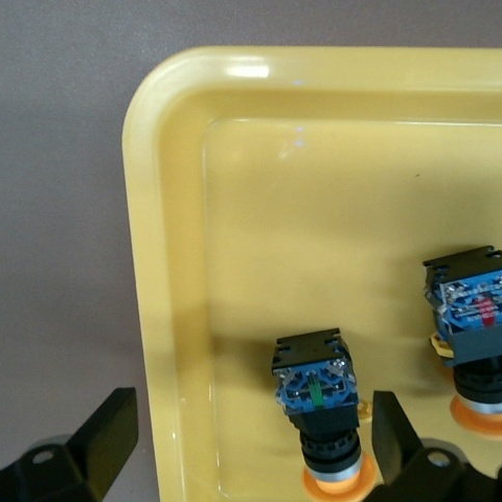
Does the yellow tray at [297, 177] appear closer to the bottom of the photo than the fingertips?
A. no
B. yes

A.

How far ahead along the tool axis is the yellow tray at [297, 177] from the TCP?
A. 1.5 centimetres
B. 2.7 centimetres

B.

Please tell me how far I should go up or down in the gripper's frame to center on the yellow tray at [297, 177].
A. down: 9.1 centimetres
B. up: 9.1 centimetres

B.

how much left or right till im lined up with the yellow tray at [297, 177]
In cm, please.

right: 1.7 centimetres

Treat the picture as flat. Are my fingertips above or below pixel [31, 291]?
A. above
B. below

B.

